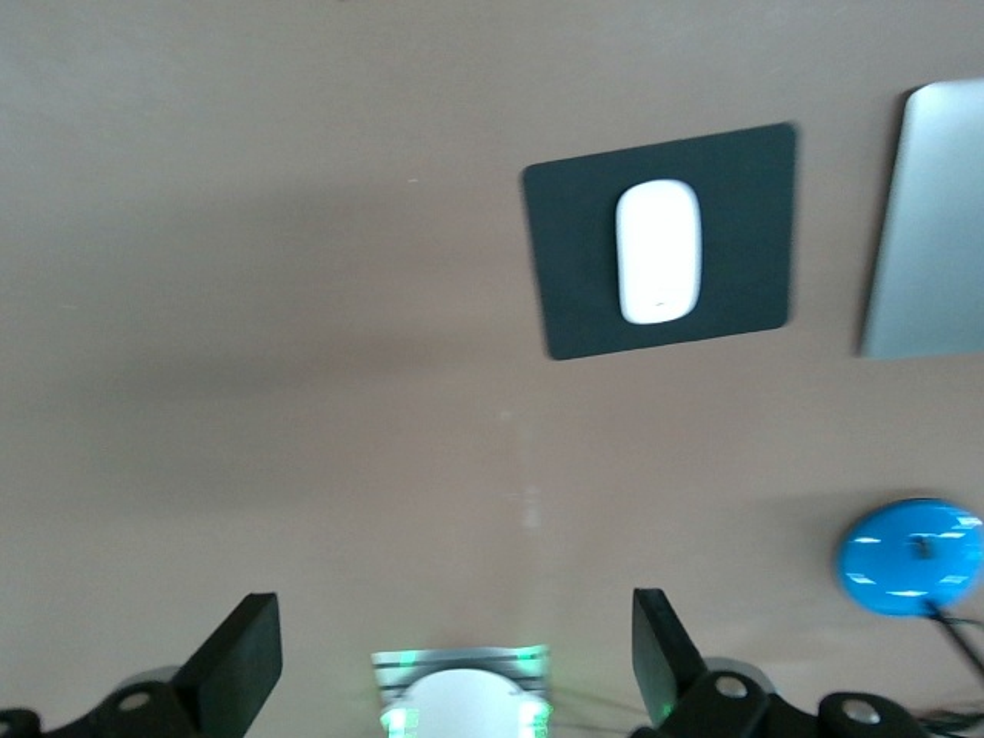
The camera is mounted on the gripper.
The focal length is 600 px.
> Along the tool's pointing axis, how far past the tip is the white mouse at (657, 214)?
30.0 centimeters
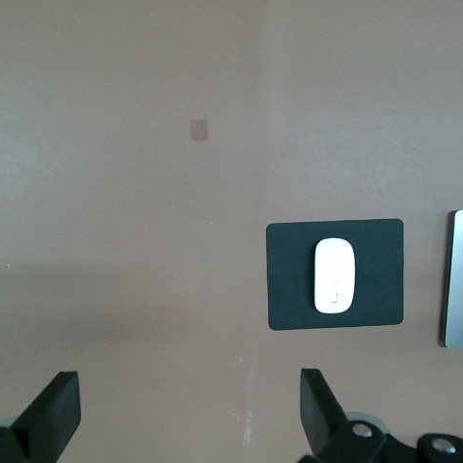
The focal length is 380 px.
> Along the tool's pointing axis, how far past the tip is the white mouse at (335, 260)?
38.5 centimeters
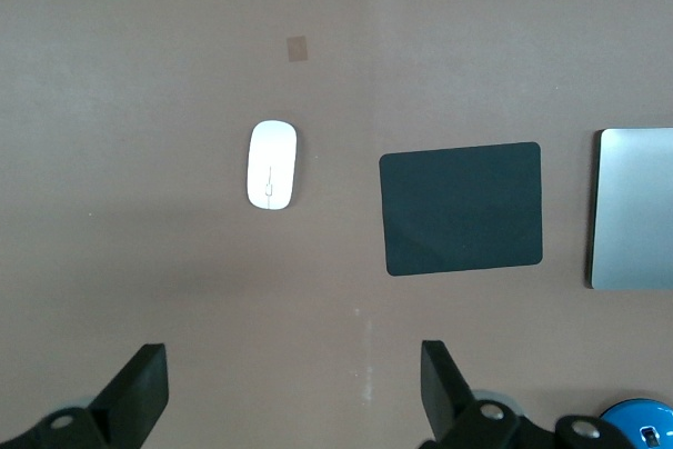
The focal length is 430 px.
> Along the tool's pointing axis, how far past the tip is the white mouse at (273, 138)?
38.3 centimeters
